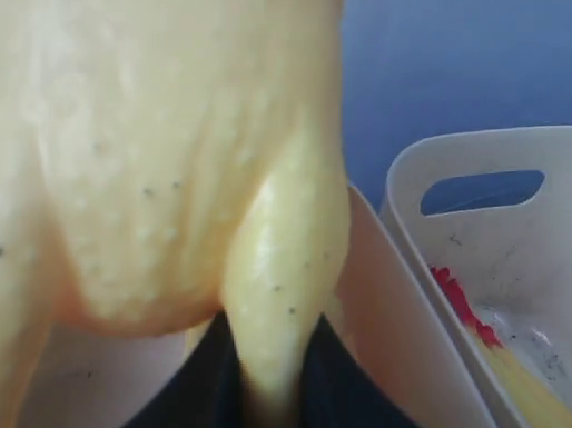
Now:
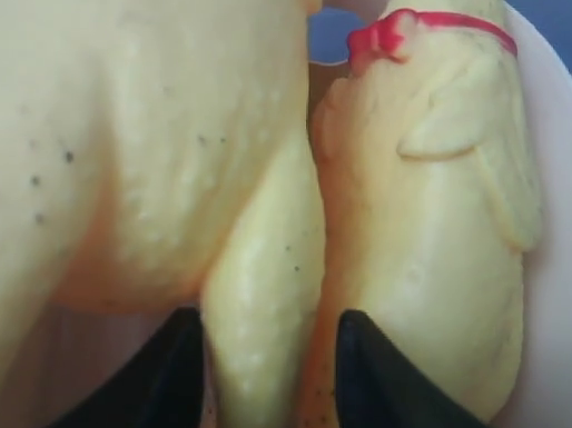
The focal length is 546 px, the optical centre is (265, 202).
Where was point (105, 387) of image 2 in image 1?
on the gripper
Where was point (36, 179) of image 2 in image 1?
moved
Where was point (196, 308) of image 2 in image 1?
moved
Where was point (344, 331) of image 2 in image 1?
on the gripper
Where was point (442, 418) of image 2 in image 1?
on the gripper
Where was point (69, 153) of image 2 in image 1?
moved
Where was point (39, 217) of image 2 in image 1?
moved
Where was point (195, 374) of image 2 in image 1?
on the gripper
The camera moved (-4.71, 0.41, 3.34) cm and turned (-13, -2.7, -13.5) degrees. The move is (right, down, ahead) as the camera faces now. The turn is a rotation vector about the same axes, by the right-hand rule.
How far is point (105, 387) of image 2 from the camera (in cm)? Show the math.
Match in image 1: it moves with the camera, so can't triangulate
Depth ≈ 8.4 cm
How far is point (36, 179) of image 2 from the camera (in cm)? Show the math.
Match in image 1: it moved, so can't triangulate
Depth ≈ 8.3 cm
